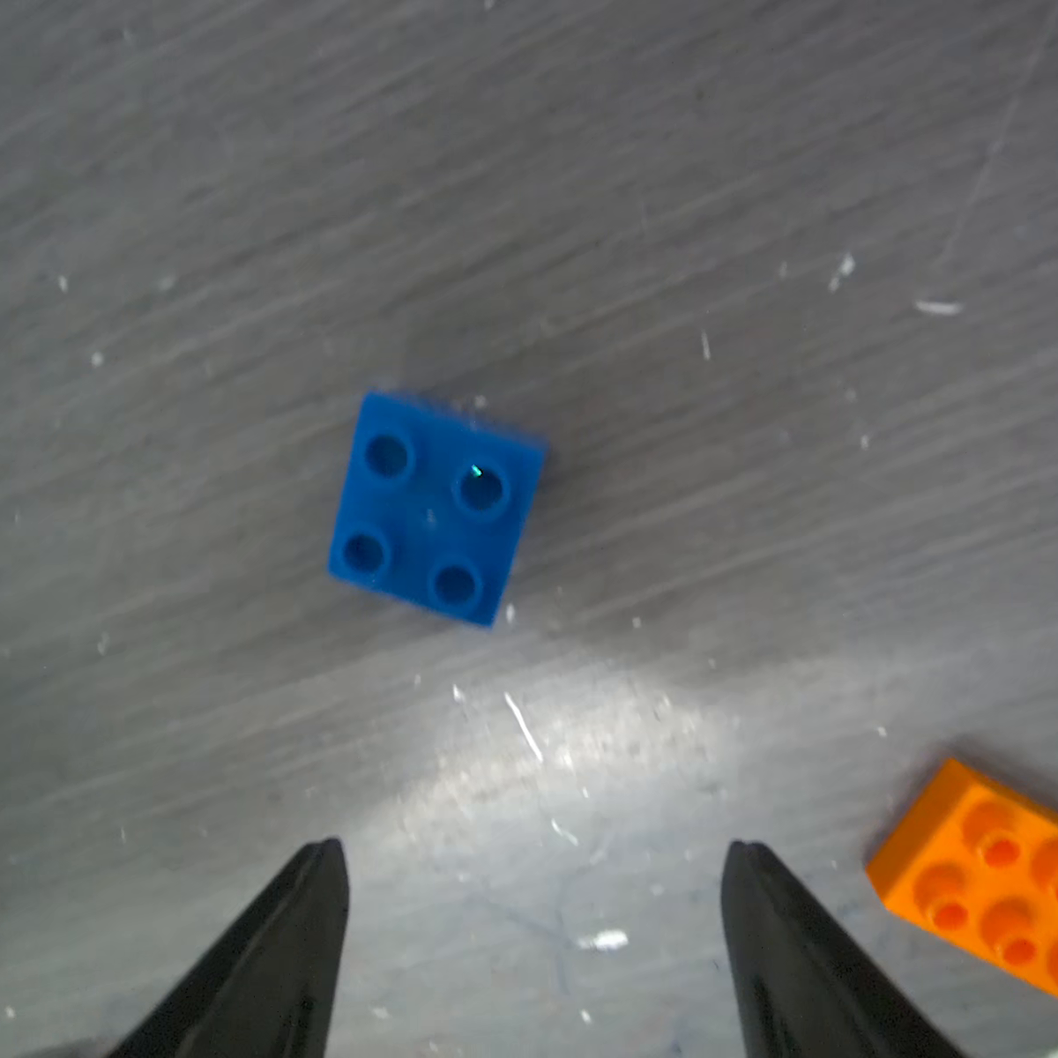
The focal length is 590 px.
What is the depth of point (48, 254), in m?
0.11
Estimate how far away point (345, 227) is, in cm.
10.8
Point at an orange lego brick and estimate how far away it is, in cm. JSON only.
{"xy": [1019, 887], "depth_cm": 11.7}
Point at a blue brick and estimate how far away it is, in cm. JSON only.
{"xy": [443, 479], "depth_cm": 9.6}
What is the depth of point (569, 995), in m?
0.14
